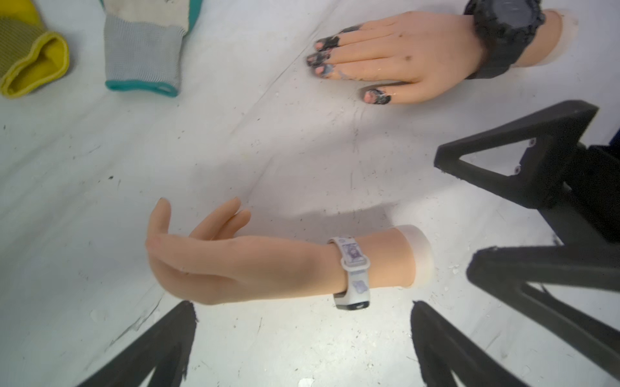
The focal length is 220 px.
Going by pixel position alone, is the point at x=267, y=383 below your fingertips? yes
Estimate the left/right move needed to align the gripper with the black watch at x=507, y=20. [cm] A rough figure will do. right 17 centimetres
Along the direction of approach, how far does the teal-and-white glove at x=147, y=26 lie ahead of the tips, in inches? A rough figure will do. 8 inches
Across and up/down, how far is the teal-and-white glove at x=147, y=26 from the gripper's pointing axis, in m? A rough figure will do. left 0.16 metres, up 0.13 metres
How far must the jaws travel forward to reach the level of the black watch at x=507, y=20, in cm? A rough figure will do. 17 centimetres
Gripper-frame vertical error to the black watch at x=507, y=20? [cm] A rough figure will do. up 13 centimetres
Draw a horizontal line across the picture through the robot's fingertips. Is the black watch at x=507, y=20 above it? yes
